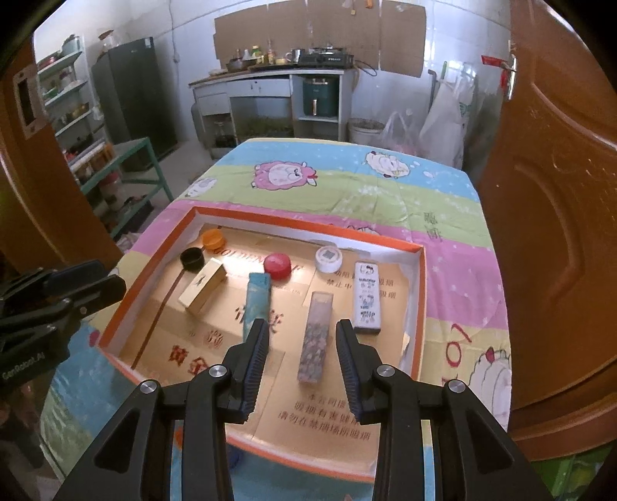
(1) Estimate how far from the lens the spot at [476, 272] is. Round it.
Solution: 25 centimeters
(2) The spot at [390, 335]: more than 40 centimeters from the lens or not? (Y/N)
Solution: N
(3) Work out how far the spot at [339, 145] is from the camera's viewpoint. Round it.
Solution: 48 centimeters
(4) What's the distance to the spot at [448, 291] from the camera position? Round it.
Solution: 24 centimeters
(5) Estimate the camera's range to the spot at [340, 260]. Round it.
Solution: 25 centimeters
